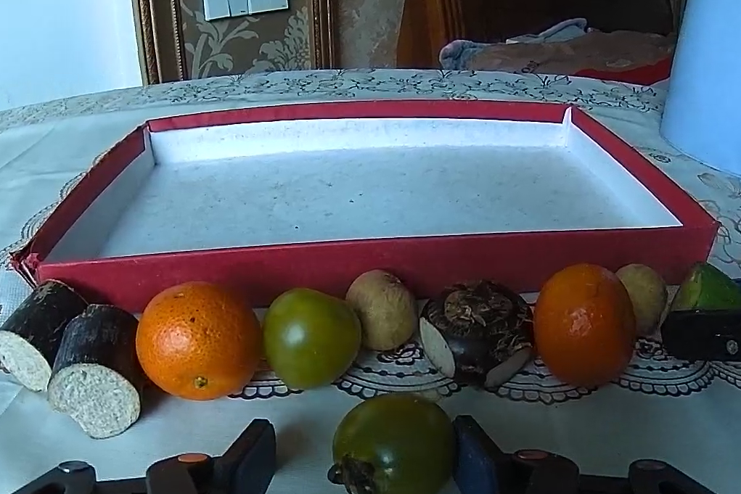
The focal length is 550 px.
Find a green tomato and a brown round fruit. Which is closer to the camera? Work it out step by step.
Green tomato: at (394, 450), depth ~ 12.8 cm
Brown round fruit: at (383, 309), depth ~ 19.3 cm
Compare the depths: 12.8 < 19.3
Answer: green tomato
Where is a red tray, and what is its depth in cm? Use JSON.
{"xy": [369, 262], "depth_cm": 20.8}
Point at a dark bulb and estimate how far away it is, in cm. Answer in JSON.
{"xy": [477, 334], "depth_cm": 18.0}
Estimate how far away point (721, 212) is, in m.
0.303
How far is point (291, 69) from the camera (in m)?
1.002
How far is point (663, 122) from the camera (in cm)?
42.7
